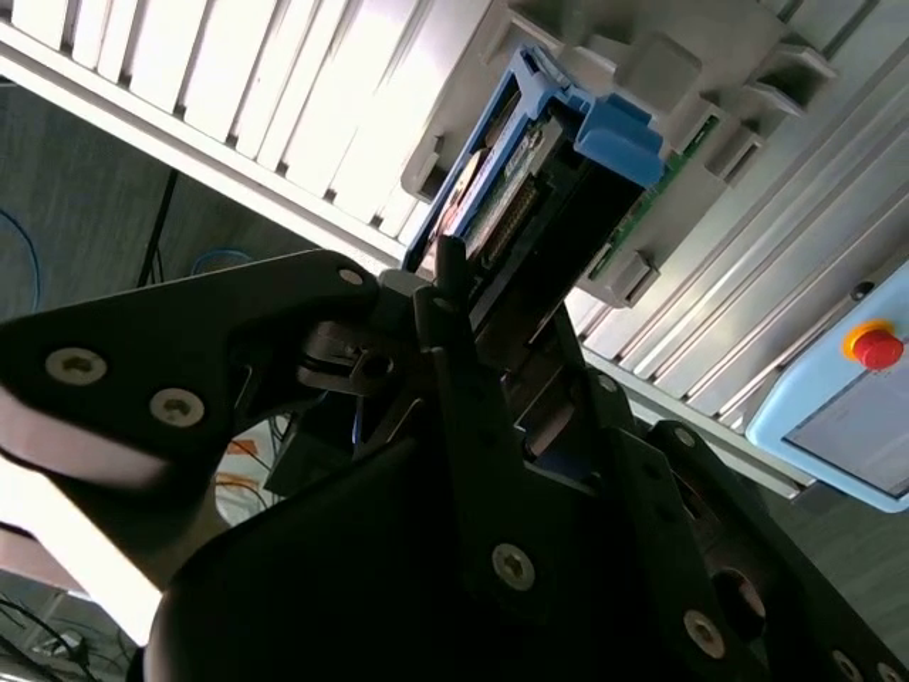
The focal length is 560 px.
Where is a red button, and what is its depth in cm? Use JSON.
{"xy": [878, 348], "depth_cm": 40.6}
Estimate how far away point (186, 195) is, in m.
1.276
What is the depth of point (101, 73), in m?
0.388
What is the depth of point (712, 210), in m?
0.420
